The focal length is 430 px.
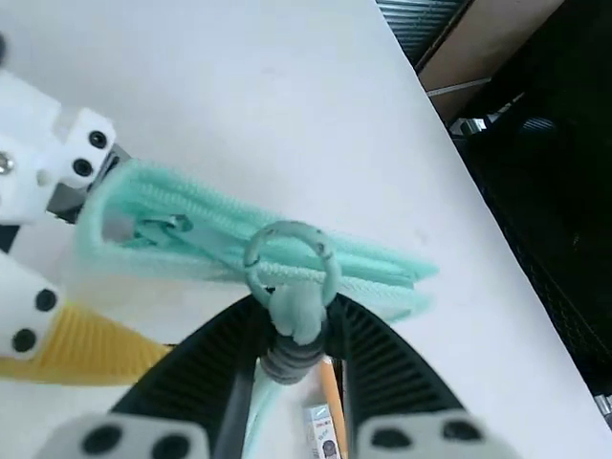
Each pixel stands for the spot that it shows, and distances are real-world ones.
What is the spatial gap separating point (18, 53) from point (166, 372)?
340mm

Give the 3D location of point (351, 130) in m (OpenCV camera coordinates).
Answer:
(0.039, -0.106, 0.459)

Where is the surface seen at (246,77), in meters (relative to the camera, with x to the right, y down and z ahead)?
(-0.066, -0.146, 0.416)

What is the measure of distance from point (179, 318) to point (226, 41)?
0.881 feet

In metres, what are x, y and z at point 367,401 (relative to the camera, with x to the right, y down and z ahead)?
(0.011, 0.035, 0.088)

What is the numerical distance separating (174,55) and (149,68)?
0.094 ft

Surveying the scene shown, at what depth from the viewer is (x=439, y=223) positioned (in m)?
0.47

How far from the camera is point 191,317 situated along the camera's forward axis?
33.0 cm

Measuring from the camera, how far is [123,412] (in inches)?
3.28

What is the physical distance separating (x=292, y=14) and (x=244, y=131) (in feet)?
0.58

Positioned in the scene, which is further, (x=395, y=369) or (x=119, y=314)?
(x=119, y=314)

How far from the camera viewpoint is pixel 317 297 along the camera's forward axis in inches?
4.96

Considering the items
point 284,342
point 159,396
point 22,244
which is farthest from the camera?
point 22,244

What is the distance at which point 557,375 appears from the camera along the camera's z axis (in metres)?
0.47

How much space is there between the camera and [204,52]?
40.4cm

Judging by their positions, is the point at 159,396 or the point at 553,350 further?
the point at 553,350

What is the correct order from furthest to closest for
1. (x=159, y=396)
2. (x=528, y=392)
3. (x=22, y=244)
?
1. (x=528, y=392)
2. (x=22, y=244)
3. (x=159, y=396)

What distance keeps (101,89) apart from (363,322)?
1.056 feet

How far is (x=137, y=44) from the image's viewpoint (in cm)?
37.3

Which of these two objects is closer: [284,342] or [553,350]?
[284,342]

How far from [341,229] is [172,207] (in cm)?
26.6

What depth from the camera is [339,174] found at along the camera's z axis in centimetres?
42.9

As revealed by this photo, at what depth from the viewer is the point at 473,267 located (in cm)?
47.4
